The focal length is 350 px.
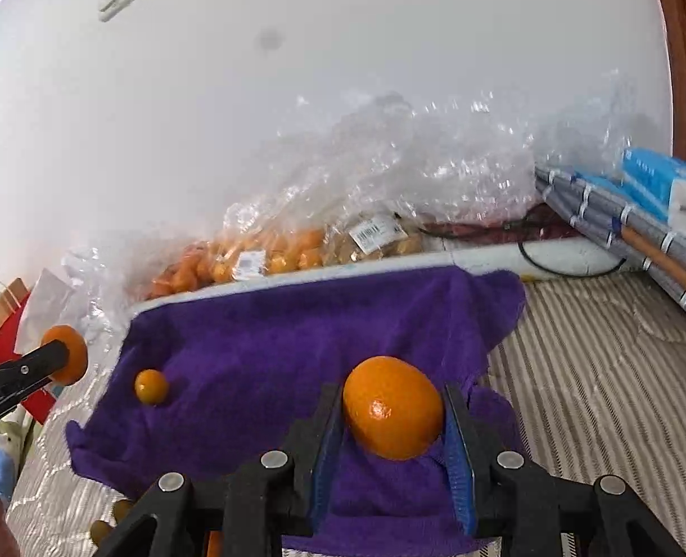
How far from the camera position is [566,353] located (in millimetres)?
207

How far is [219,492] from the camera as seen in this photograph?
0.07 m

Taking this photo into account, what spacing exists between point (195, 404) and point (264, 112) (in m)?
0.36

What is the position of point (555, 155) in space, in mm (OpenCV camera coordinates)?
(232, -145, 318)

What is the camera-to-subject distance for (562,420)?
167mm

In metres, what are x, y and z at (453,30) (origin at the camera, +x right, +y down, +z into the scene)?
(0.120, -0.308, 0.327)

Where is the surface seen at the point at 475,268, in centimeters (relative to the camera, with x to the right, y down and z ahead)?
(11.2, -0.9, 27.9)

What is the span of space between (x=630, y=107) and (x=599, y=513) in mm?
514

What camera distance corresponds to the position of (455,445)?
3.34 inches

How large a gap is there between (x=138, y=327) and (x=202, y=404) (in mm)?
126

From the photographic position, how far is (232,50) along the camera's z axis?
1.228ft

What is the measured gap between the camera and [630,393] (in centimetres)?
15.8

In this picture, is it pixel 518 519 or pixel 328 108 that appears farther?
pixel 328 108

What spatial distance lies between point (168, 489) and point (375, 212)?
1.114 feet

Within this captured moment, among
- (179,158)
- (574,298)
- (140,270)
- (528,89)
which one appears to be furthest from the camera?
(179,158)

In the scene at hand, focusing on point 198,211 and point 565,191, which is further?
point 198,211

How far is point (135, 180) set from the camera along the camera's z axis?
19.22 inches

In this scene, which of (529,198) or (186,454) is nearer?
(186,454)

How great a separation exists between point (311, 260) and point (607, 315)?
0.30m

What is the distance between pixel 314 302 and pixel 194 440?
0.16 m

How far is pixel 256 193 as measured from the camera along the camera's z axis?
456 mm

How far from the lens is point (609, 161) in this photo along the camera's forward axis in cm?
31.5

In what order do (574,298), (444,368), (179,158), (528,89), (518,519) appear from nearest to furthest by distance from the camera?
1. (518,519)
2. (444,368)
3. (574,298)
4. (528,89)
5. (179,158)
